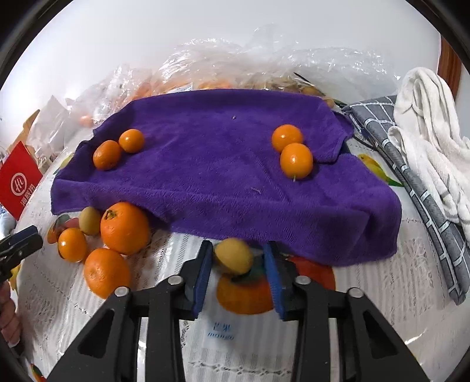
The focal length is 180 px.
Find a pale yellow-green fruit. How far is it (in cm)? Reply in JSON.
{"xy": [234, 254], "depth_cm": 10.5}
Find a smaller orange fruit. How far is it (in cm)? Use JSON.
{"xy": [131, 140], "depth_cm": 18.5}
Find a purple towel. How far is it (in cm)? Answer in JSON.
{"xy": [206, 171], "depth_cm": 17.2}
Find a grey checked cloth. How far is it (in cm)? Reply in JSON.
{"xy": [371, 117], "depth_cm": 18.8}
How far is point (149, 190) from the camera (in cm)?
11.8
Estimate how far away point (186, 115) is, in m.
0.249
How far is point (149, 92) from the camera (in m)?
0.272
